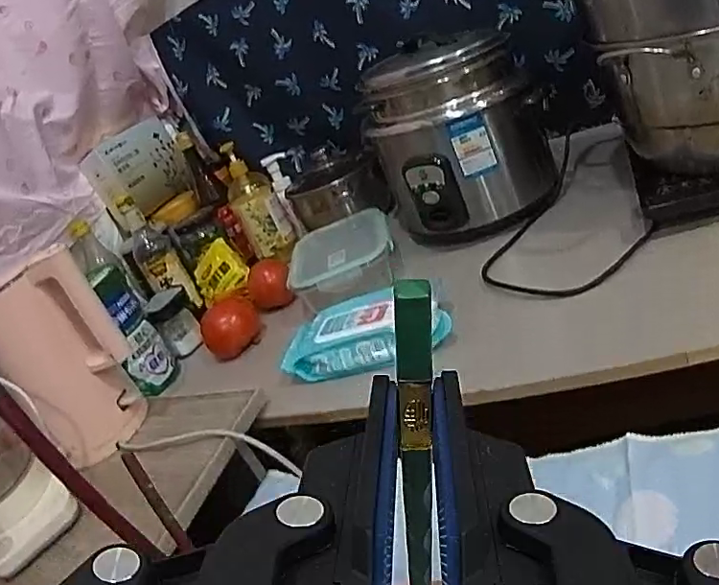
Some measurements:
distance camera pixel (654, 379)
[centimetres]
49.3 centimetres
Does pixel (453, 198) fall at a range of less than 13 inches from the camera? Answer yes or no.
No
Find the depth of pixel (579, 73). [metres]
0.911 metres
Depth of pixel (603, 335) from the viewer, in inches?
20.5 inches
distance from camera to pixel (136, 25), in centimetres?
106.0 centimetres
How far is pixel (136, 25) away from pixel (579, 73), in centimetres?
86.2 centimetres
